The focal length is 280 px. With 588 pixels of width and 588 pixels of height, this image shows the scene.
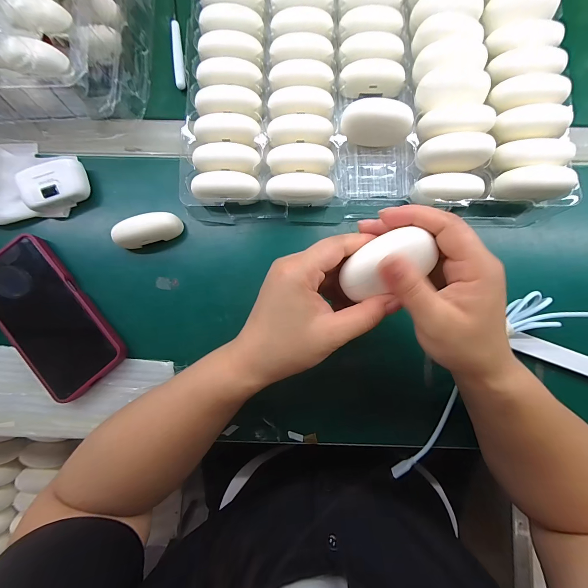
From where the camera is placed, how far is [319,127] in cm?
28.8

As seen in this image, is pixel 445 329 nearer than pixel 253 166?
Yes

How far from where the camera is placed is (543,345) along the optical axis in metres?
0.28

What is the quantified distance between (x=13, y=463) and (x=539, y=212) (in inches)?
28.82

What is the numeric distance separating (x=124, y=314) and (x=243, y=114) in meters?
0.24

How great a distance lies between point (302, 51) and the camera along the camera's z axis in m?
0.30

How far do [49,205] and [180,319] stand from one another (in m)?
0.18

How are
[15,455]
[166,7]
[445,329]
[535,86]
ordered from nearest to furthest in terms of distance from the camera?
[445,329]
[535,86]
[166,7]
[15,455]

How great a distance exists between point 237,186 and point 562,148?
310 millimetres

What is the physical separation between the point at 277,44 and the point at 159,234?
23.5cm

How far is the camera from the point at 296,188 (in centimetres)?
28.2

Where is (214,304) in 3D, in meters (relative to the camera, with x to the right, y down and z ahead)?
(-0.083, 0.011, 0.297)

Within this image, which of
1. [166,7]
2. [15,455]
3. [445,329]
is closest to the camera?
[445,329]

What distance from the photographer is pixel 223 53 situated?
29.6 centimetres

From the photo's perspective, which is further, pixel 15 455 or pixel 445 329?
pixel 15 455

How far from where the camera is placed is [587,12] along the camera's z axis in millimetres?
411

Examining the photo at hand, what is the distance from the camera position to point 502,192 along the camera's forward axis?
0.28 meters

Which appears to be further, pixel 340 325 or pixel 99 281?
pixel 99 281

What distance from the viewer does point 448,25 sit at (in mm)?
283

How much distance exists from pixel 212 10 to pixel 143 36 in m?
0.08

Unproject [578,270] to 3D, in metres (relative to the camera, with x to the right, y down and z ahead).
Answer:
(0.298, -0.024, 0.294)

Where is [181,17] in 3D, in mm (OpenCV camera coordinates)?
(-129, -315, 326)

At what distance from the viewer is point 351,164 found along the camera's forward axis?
1.001ft
